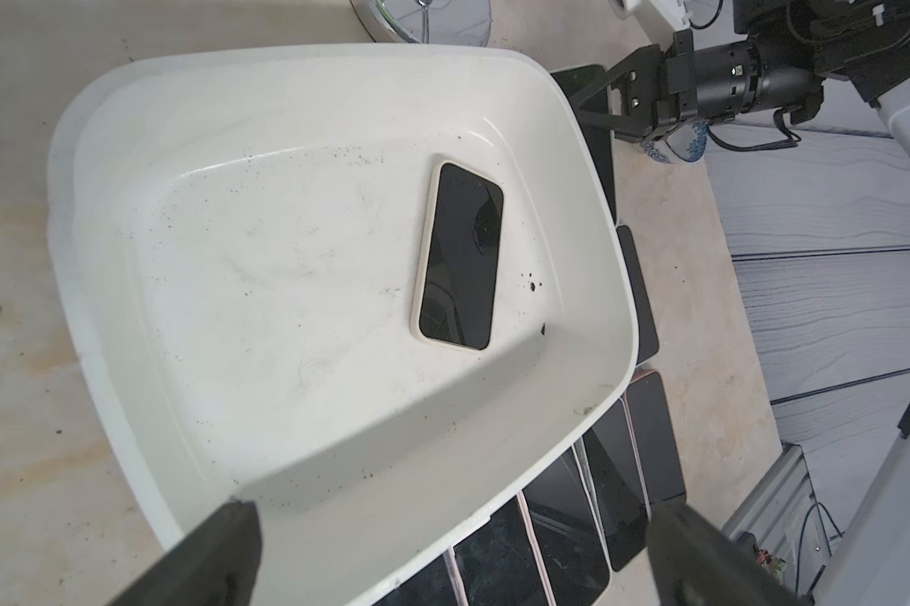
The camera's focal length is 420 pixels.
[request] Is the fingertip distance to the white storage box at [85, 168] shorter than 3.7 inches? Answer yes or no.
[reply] no
